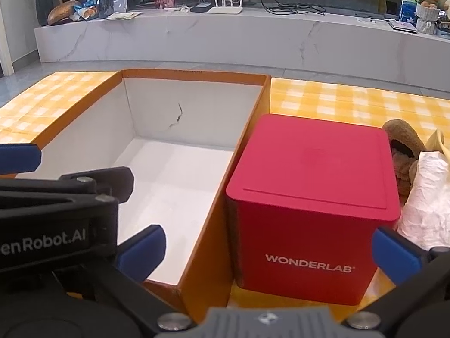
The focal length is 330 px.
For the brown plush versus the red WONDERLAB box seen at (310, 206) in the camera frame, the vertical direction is up.
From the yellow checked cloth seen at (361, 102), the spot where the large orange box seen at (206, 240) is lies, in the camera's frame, 0.200 metres left, 0.140 metres down and 0.374 metres back.
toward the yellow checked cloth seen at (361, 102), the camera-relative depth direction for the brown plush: farther
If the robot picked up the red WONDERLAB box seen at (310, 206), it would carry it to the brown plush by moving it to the right in the frame.
